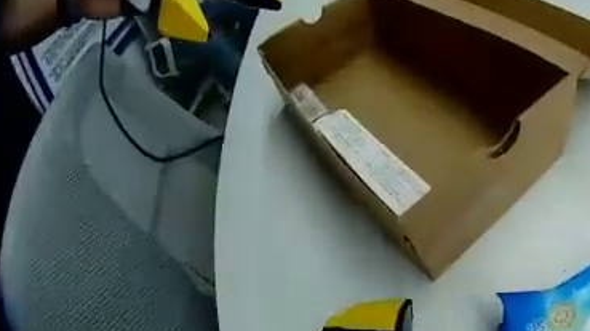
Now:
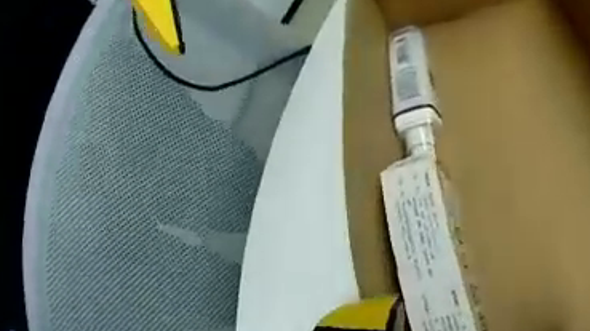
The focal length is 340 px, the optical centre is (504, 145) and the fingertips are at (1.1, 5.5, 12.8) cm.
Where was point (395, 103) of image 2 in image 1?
[308, 117]
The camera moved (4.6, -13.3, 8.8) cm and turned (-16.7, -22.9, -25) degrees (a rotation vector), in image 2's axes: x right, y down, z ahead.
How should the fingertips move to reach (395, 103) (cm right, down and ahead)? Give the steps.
Match in image 1: (308, 117)
Lens distortion: too large to triangulate
Depth ≈ 21.1 cm
Right of the camera ≈ -7.1 cm
Down from the camera ≈ -2.7 cm
Offset = (right, down, depth) - fingertips = (-7.1, -2.7, 21.1) - (1.1, 5.5, 12.8) = (-8.2, -8.2, 8.3) cm
Between the fingers? no
